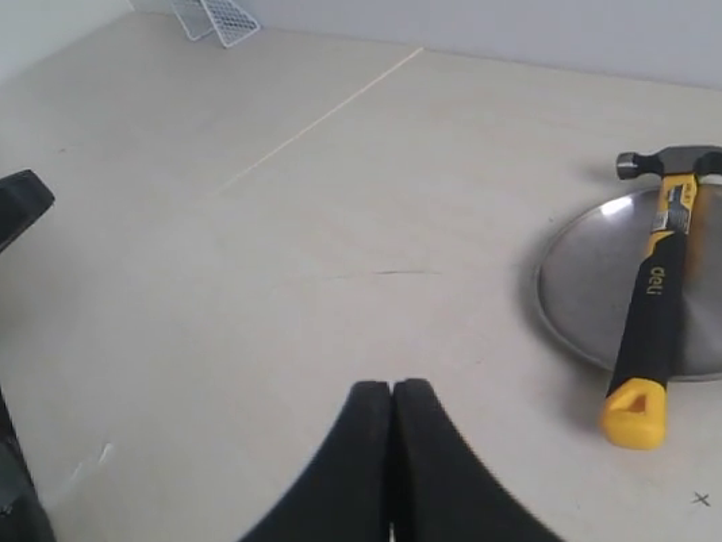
Input: Depth order question: does point (676, 357) come after point (714, 150) going away from the camera?
Output: No
Input: Which is closer: point (226, 18), point (618, 106)? Answer in a sentence.
Output: In this photo, of point (226, 18) and point (618, 106), the one closer to the camera is point (618, 106).
Input: What's the front-to-back distance from point (721, 189) to point (69, 131), relative to the camera, in centimeters? Answer in a sentence.
Output: From the camera, point (69, 131) is more distant than point (721, 189) by 80.2 cm.
Input: How far does point (714, 150) sit from point (513, 256), in centimeters? Answer in a sentence.
Output: Point (513, 256) and point (714, 150) sit about 18.5 cm from each other.
